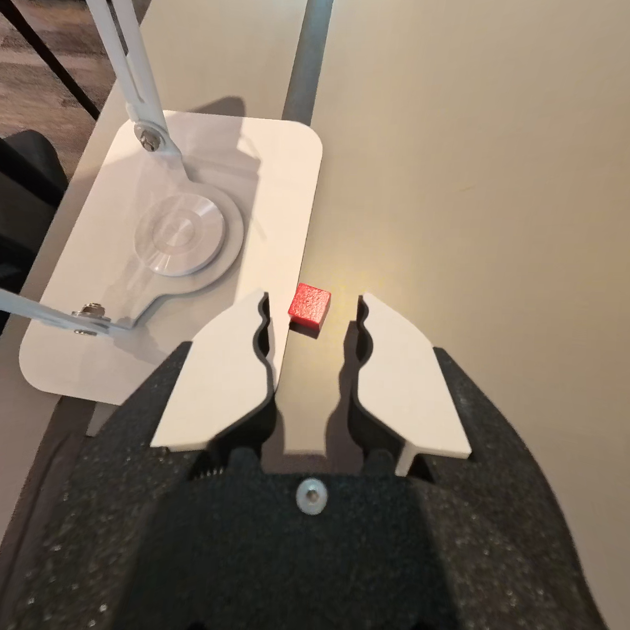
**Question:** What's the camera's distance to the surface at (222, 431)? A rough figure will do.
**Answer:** roughly 6 cm

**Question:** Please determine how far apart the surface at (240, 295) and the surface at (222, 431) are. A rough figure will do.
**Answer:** roughly 12 cm

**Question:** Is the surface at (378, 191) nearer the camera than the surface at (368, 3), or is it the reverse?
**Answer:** the surface at (378, 191)

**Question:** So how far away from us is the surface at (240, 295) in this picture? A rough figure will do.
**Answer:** roughly 17 cm

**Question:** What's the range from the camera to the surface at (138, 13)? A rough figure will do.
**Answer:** roughly 139 cm

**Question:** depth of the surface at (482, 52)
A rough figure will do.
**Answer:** roughly 23 cm

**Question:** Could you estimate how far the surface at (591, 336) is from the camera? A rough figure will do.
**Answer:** roughly 16 cm

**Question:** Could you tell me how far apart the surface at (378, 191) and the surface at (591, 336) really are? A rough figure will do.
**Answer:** roughly 16 cm

